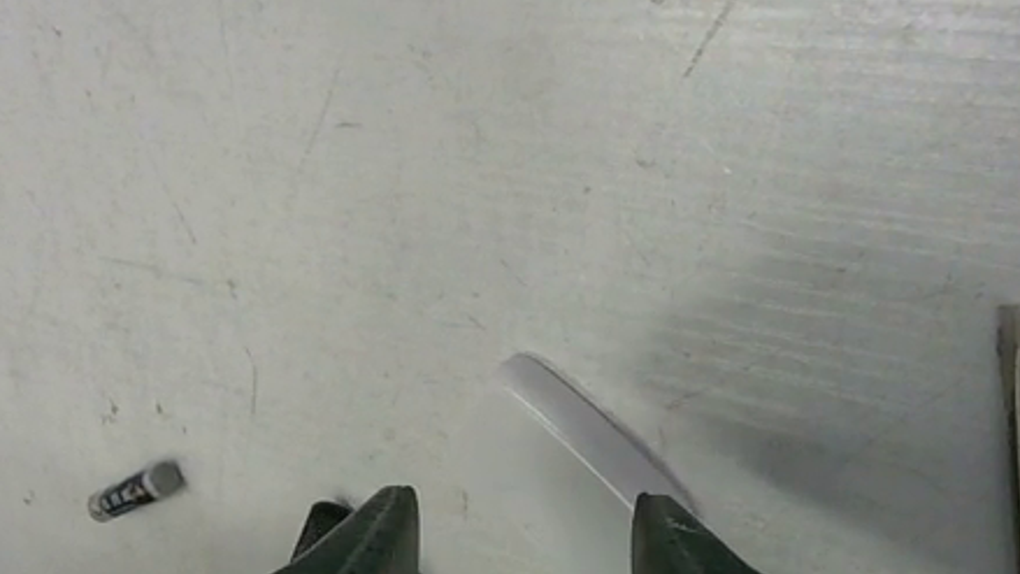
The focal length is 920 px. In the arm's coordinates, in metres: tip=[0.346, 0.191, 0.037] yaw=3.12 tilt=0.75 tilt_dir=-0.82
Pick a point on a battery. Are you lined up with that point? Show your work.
Battery: at (154, 482)
Where the gripper would land if lowered vertically: (618, 446)
Error right in the image ≈ -0.142 m
Error up in the image ≈ -0.043 m
Image right, in the arm's axes = (cos(yaw), sin(yaw)) = (cos(3.12), sin(3.12)) = (-1.000, 0.022)
Image up, in the arm's axes = (-sin(yaw), cos(yaw)) = (-0.022, -1.000)
Move = error right × image right + error up × image up = -0.142 × (-1.000, 0.022) + (-0.043) × (-0.022, -1.000) = (0.143, 0.040) m
New position = tip + move = (0.346, 0.191) + (0.143, 0.040) = (0.489, 0.231) m
Length of the move = √(0.143² + 0.040²) = 0.148 m
Lined up (within 0.02 m)? 0.148 ≥ 0.02, so no
